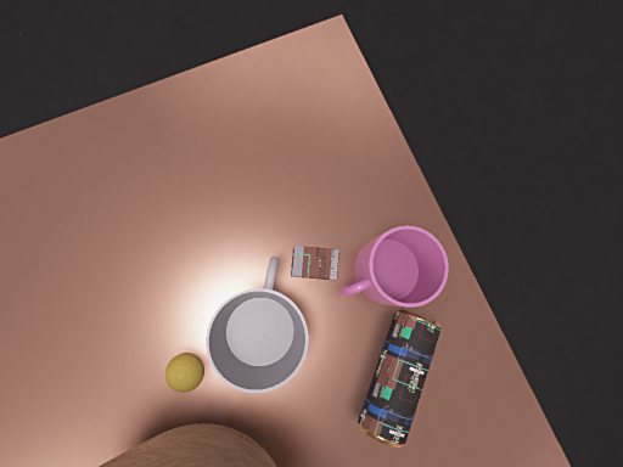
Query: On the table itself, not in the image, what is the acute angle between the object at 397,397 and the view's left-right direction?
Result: 69 degrees
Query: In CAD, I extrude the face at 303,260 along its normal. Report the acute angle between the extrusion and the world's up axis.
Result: 0 degrees
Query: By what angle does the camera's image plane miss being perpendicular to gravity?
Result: 10 degrees
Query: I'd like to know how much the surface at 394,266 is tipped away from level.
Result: 0 degrees
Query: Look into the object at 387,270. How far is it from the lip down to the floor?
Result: 7.4 cm
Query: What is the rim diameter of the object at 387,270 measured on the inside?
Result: 7.5 cm
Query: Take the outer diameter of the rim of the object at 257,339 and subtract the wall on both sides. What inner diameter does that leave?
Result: 8.9 cm
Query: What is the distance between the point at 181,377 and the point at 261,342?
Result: 9.1 cm
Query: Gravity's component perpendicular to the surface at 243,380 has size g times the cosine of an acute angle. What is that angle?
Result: 86 degrees
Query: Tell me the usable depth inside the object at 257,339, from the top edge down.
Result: 8.4 cm
